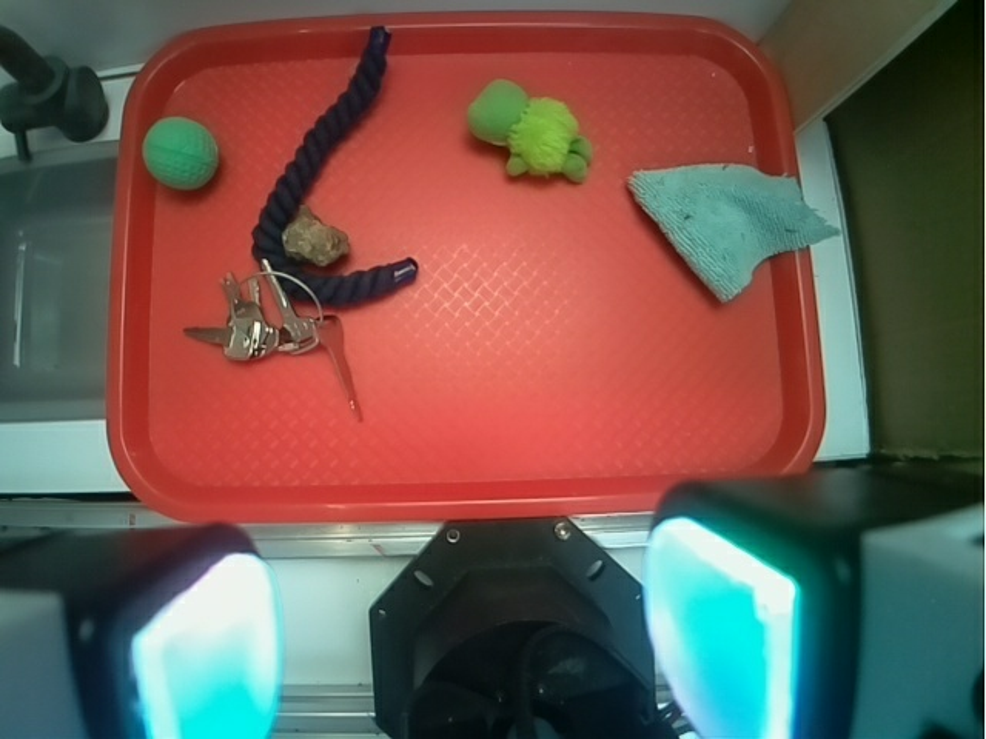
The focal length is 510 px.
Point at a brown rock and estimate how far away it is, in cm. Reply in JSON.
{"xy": [313, 237], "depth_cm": 27.6}
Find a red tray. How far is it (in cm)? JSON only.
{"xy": [509, 431], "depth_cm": 29.9}
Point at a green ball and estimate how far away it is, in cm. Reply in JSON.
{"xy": [181, 154], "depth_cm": 28.1}
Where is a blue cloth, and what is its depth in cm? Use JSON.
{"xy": [731, 225], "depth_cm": 29.3}
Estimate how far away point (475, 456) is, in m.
0.30
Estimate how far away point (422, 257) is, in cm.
30.5
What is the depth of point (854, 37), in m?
0.24
